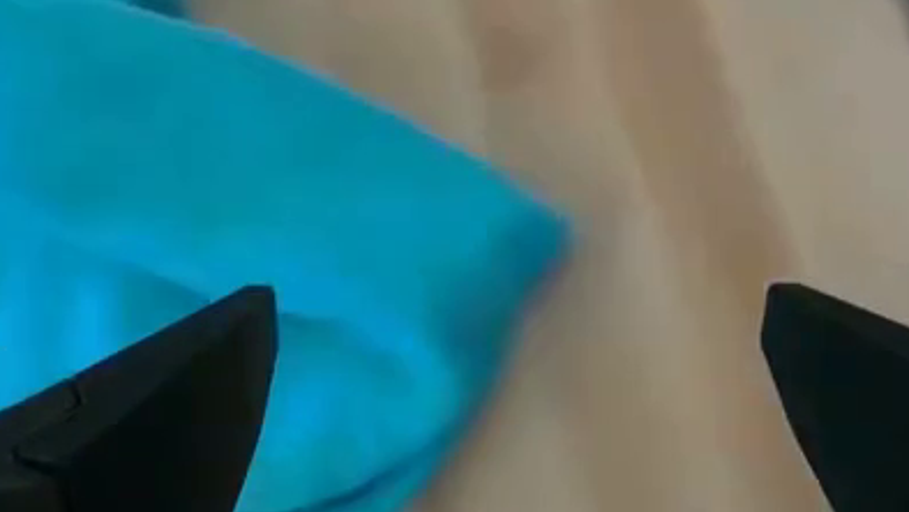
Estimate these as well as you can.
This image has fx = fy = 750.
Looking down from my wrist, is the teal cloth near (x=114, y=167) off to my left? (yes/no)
yes
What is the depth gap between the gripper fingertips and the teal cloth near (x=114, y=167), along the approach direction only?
3.8 inches
